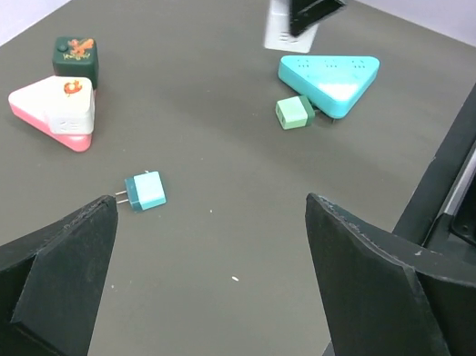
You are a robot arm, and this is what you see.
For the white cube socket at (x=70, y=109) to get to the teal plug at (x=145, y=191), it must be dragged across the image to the right.
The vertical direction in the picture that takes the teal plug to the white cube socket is up.
